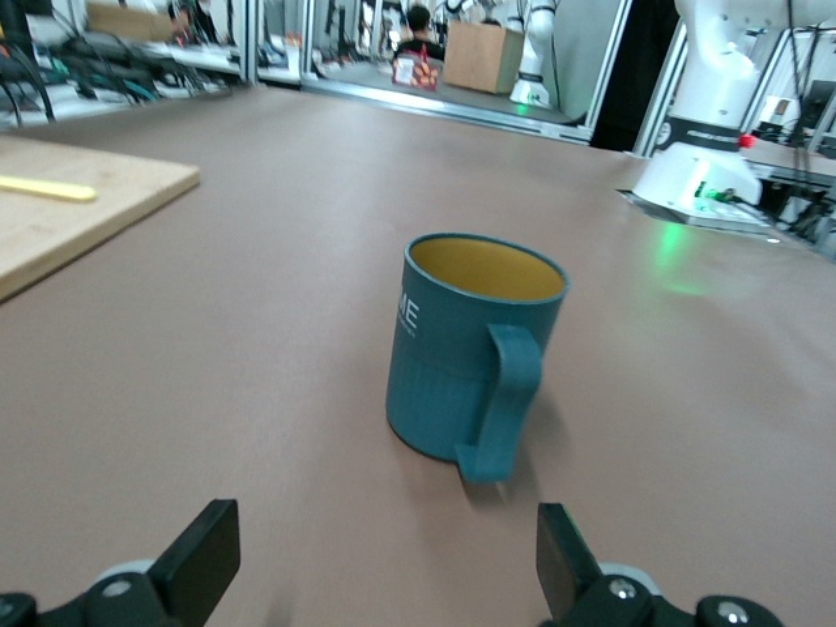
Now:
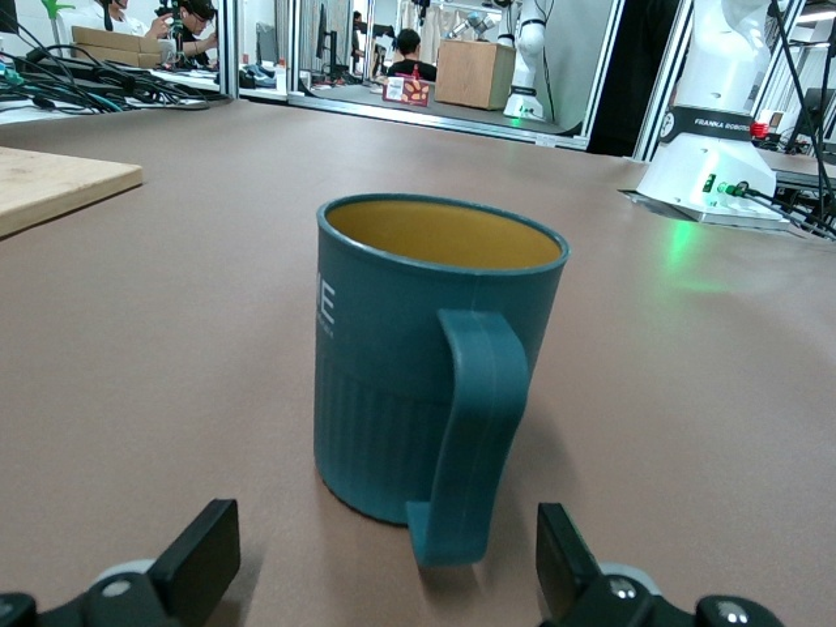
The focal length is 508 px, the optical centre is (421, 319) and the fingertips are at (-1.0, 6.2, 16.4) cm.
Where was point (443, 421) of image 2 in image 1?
[487, 394]
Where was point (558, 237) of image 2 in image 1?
[564, 268]
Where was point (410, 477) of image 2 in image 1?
[459, 429]
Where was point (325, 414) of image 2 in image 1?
[401, 387]
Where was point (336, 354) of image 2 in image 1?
[416, 348]
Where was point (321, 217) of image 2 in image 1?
[407, 253]
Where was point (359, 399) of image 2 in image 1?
[431, 378]
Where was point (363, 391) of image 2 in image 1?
[434, 373]
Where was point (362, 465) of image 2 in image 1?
[427, 420]
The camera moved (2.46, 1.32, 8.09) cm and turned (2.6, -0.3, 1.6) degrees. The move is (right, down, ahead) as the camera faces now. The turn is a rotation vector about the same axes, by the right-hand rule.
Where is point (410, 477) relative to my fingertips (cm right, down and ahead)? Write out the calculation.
Match in image 1: (459, 429)
Lens distortion: small
Without the rotation = (459, 429) rotated by (-2.6, 0.3, -1.6) degrees = (466, 452)
Disparity in x = 466 - 410 = 56 px
Pixels from centre = 466 - 421 = 45 px
Depth = (focal length * move right - pixels from centre * move ahead) / disparity = (508 * 2.46 - 45 * 8.09) / 56 = (1249.68 - 364.05) / 56 = 885.63 / 56 = 15.8 cm
Right of the camera = (x - centre x) * depth / focal length = (410 - 421) * 15.8 / 508 = -0.3 cm
Down from the camera = (y - centre y) * depth / focal length = (477 - 319) * 15.8 / 508 = 4.9 cm
Offset = (right, down, depth) - fingertips = (-0.3, 4.9, 15.8) - (-1.0, 6.2, 16.4) = (0.7, -1.3, -0.6) cm
Between the fingers? maybe
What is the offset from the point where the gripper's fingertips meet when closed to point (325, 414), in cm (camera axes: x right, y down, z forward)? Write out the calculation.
Match in image 1: (401, 387)
Lens distortion: small
Without the rotation = (401, 387) rotated by (-2.6, 0.3, -1.6) degrees = (406, 411)
Disparity in x = 406 - 325 = 81 px
Pixels from centre = 406 - 421 = -15 px
Depth = (focal length * move right - pixels from centre * move ahead) / disparity = (508 * 2.46 - (-15) * 8.09) / 81 = (1249.68 - (-121.35)) / 81 = 1371.03 / 81 = 16.9 cm
Right of the camera = (x - centre x) * depth / focal length = (325 - 421) * 16.9 / 508 = -3.2 cm
Down from the camera = (y - centre y) * depth / focal length = (414 - 319) * 16.9 / 508 = 3.2 cm
Offset = (right, down, depth) - fingertips = (-3.2, 3.2, 16.9) - (-1.0, 6.2, 16.4) = (-2.2, -3.0, 0.5) cm
Between the fingers? no
